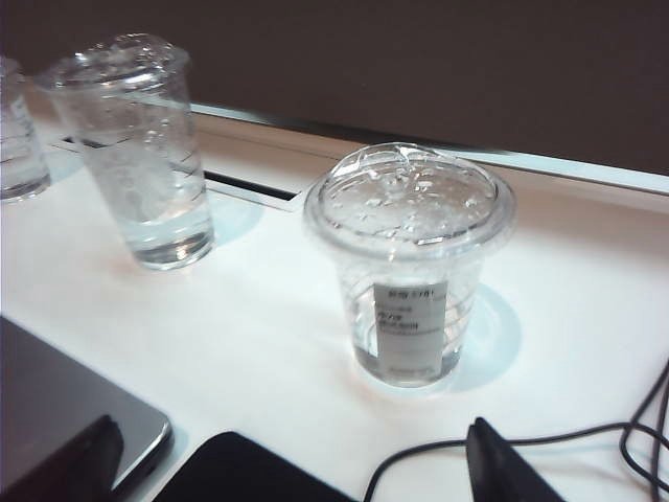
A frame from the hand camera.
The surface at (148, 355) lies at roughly 29.9 cm from the camera.
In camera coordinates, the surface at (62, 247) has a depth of 41.0 cm.
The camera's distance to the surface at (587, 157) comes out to 40.5 cm.
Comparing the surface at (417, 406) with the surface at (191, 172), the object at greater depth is the surface at (191, 172).
